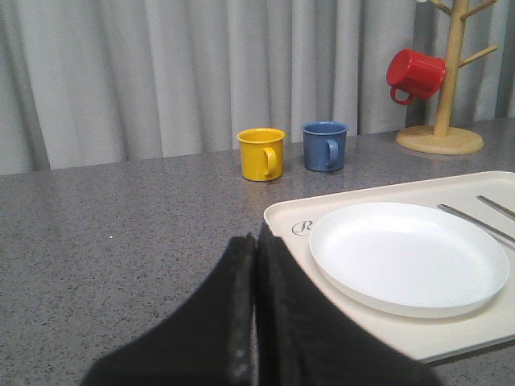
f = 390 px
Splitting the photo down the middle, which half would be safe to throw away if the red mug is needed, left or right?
Left
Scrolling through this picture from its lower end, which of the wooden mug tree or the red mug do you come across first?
The wooden mug tree
